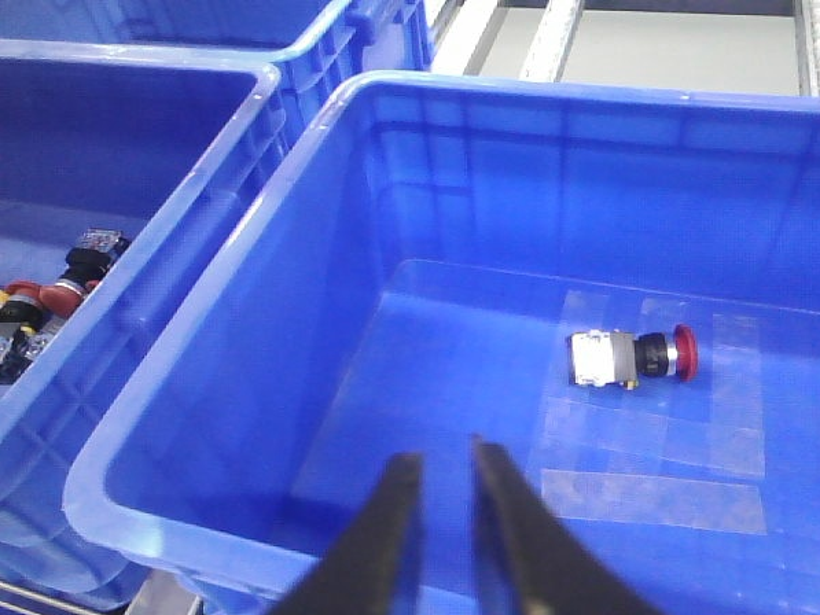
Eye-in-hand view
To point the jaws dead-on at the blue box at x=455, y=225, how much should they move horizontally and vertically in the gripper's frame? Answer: Shift 10 mm right and 46 mm down.
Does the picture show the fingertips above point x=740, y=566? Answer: Yes.
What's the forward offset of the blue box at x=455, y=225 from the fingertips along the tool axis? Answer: The blue box at x=455, y=225 is 402 mm ahead.
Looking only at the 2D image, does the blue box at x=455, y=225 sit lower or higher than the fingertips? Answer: The blue box at x=455, y=225 is higher in the 2D image.
